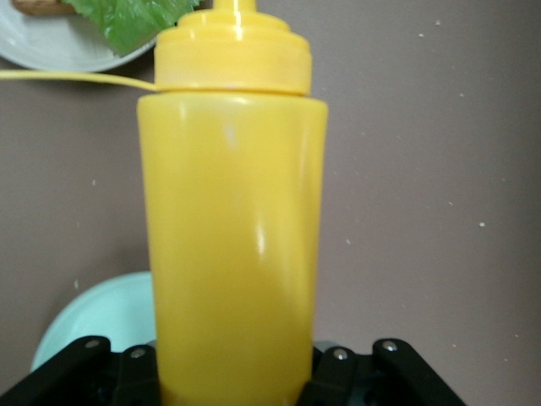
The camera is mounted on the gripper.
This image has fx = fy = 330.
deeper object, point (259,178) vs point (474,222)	point (474,222)
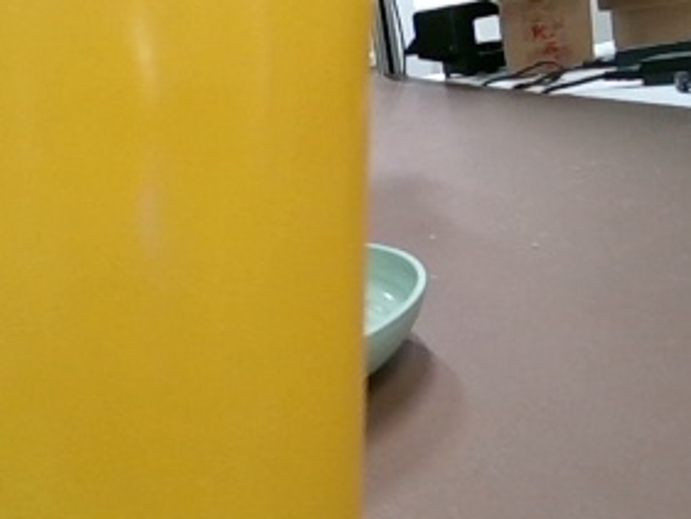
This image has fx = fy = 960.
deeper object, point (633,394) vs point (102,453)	point (633,394)
